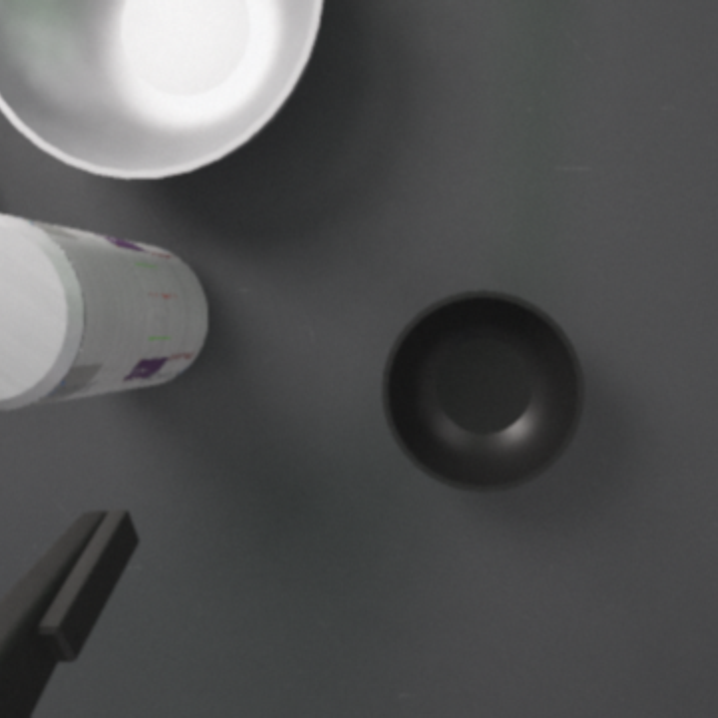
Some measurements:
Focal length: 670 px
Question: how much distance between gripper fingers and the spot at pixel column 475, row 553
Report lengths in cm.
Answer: 27.6

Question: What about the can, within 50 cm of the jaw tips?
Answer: Yes.

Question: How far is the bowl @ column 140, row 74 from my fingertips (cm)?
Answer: 35.1

